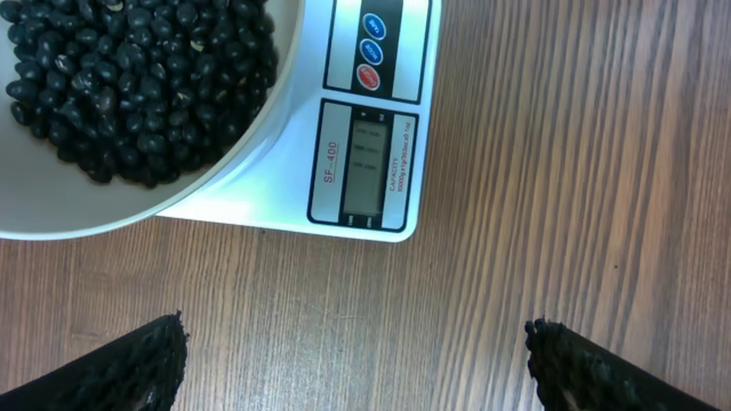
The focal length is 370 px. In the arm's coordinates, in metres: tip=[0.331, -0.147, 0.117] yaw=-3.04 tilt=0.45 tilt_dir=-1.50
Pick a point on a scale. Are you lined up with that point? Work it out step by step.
Scale: pixel (334, 182)
Where the gripper would land: (362, 262)
Offset right in the picture ~ -0.016 m
Offset up in the picture ~ 0.046 m
Picture right, in the arm's axes = (cos(yaw), sin(yaw)) = (cos(-3.04), sin(-3.04)) = (-0.995, -0.101)
Picture up, in the arm's axes = (-sin(yaw), cos(yaw)) = (0.101, -0.995)
Move = offset right * picture right + offset up * picture up = -0.016 * (-0.995, -0.101) + 0.046 * (0.101, -0.995) = (0.021, -0.044) m
New position = tip + move = (0.331, -0.147) + (0.021, -0.044) = (0.352, -0.191) m
Length of the move = sqrt(0.021**2 + (-0.044)**2) = 0.049 m
Lined up (within 0.02 m)? 0.049 >= 0.02, so no
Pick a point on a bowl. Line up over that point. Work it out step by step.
Bowl: pixel (57, 206)
Where the gripper would land: (362, 262)
Offset right in the picture ~ -0.121 m
Offset up in the picture ~ 0.032 m
Picture right, in the arm's axes = (cos(yaw), sin(yaw)) = (cos(-3.04), sin(-3.04)) = (-0.995, -0.101)
Picture up, in the arm's axes = (-sin(yaw), cos(yaw)) = (0.101, -0.995)
Move = offset right * picture right + offset up * picture up = -0.121 * (-0.995, -0.101) + 0.032 * (0.101, -0.995) = (0.124, -0.020) m
New position = tip + move = (0.331, -0.147) + (0.124, -0.020) = (0.455, -0.167) m
Length of the move = sqrt(0.124**2 + (-0.020)**2) = 0.126 m
Already lined up (within 0.02 m)? 0.126 >= 0.02, so no
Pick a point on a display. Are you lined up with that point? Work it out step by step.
Display: pixel (367, 164)
Where the gripper would land: (362, 262)
Offset right in the picture ~ 0.002 m
Offset up in the picture ~ 0.056 m
Picture right, in the arm's axes = (cos(yaw), sin(yaw)) = (cos(-3.04), sin(-3.04)) = (-0.995, -0.101)
Picture up, in the arm's axes = (-sin(yaw), cos(yaw)) = (0.101, -0.995)
Move = offset right * picture right + offset up * picture up = 0.002 * (-0.995, -0.101) + 0.056 * (0.101, -0.995) = (0.004, -0.056) m
New position = tip + move = (0.331, -0.147) + (0.004, -0.056) = (0.335, -0.203) m
Length of the move = sqrt(0.004**2 + (-0.056)**2) = 0.056 m
Lined up (within 0.02 m)? 0.056 >= 0.02, so no
